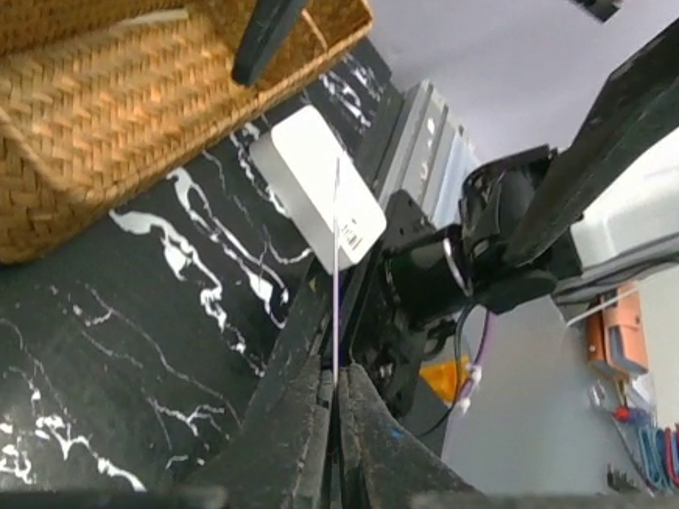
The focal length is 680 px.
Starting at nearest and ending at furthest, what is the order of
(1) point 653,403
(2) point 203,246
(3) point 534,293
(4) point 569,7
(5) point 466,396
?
(2) point 203,246 → (3) point 534,293 → (5) point 466,396 → (4) point 569,7 → (1) point 653,403

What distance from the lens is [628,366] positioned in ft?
2.547

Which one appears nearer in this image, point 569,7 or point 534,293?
point 534,293

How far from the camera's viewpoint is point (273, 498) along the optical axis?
7.0cm

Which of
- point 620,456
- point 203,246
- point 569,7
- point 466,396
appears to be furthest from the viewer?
point 620,456

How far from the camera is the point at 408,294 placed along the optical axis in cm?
48.2

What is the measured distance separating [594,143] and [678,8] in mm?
527

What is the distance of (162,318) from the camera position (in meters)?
0.337

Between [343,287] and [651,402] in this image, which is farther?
[651,402]

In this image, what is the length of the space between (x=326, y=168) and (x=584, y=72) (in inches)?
13.50

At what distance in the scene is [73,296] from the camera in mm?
303

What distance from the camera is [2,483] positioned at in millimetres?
248

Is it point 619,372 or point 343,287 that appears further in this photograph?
point 619,372

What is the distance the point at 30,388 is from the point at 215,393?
3.86 inches

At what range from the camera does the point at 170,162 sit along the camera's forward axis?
0.298 metres

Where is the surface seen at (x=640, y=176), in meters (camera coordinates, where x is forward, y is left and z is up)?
(0.396, -0.177, 0.046)

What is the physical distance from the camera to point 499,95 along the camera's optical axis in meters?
0.707

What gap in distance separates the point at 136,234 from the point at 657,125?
0.256 m

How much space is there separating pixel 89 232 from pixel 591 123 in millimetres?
234

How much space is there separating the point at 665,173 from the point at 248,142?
0.257m

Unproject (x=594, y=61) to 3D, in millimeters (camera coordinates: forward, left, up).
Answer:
(658, -247, 186)

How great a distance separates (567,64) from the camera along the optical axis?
667 mm

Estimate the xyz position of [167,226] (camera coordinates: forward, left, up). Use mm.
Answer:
(364, 92, 15)
